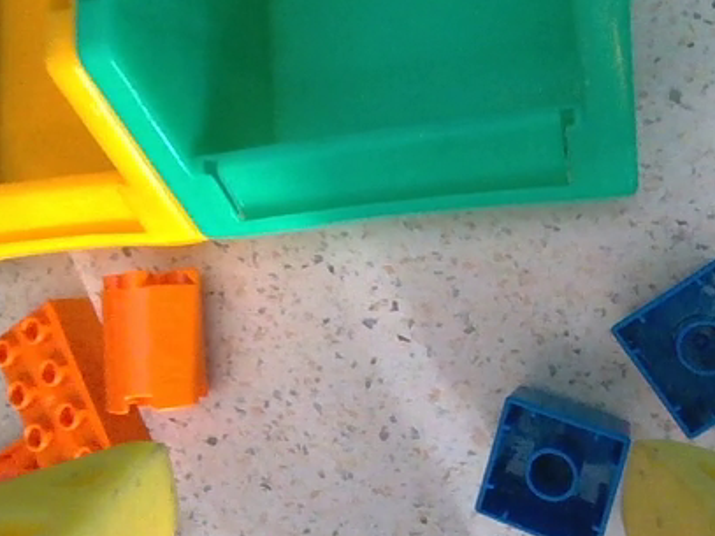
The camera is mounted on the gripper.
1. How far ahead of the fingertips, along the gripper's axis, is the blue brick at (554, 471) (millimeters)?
63 millimeters along the approach axis.
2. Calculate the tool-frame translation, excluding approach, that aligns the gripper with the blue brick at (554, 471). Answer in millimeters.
It's 42 millimeters to the right and 65 millimeters down.
